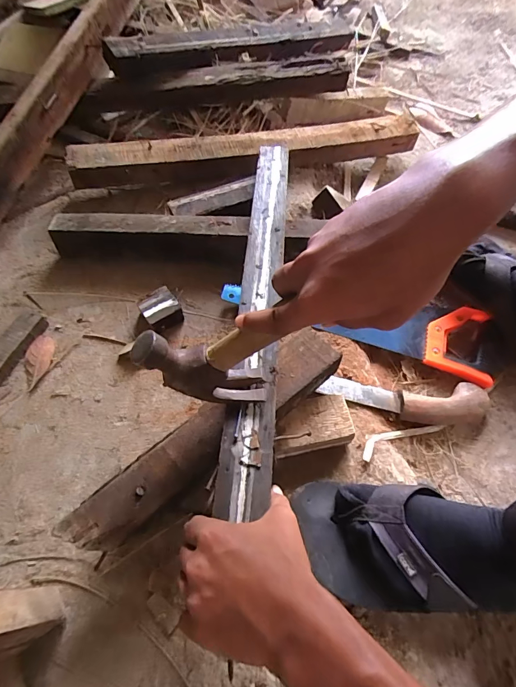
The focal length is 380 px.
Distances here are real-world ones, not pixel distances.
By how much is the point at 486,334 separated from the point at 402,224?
1.527 feet

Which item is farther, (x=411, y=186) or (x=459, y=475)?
(x=459, y=475)

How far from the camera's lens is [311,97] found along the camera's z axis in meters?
0.80

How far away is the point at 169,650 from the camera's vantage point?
1.185ft

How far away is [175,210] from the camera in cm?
62.2

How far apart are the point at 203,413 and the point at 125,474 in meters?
0.10

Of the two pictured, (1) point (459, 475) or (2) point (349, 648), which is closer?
(2) point (349, 648)

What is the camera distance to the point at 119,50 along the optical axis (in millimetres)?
705

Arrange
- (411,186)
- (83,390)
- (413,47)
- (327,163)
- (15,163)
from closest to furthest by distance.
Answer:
(411,186), (83,390), (15,163), (327,163), (413,47)

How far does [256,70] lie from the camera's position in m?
0.77

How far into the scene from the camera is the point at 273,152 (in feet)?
2.09

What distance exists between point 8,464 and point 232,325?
0.33 meters

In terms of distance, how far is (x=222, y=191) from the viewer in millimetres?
639

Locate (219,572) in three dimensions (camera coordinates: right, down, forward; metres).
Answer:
(-0.027, 0.160, 0.262)

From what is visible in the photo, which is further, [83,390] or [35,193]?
[35,193]

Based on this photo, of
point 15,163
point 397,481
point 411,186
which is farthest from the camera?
point 15,163

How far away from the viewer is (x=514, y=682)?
379mm

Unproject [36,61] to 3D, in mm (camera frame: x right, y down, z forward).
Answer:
(-512, -652, 868)

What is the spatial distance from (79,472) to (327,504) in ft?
0.96

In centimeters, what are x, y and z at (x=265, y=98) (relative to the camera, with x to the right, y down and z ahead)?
(1.6, -51.4, 78.6)

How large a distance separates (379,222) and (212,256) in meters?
0.42

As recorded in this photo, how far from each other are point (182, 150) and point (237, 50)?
1.033ft

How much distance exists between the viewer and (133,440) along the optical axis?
0.43 metres
